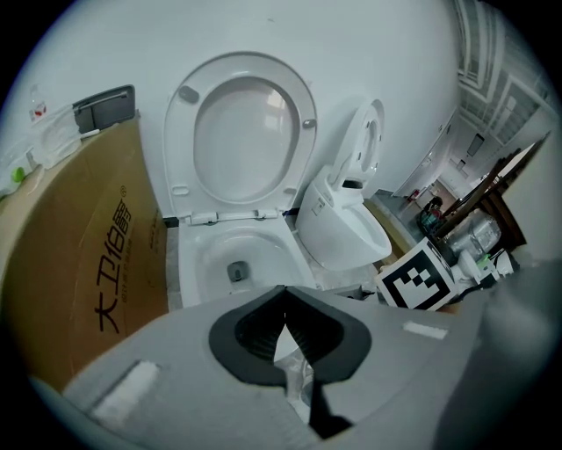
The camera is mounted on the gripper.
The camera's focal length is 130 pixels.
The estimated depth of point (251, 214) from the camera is 17 inches.
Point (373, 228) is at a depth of 31 inches.
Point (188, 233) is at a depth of 13 inches.
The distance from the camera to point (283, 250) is 17 inches.
